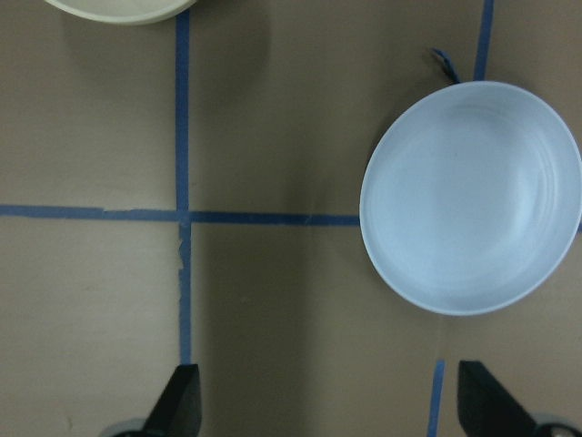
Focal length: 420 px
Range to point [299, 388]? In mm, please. It's 395 millimetres away.
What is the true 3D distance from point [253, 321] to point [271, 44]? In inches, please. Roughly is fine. Somewhere around 9 inches.
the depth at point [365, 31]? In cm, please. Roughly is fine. About 34 centimetres from the camera.
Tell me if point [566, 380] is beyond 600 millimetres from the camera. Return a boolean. False
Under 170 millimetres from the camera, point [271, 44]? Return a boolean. False
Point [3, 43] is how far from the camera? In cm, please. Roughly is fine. Roughly 31 centimetres from the viewpoint.
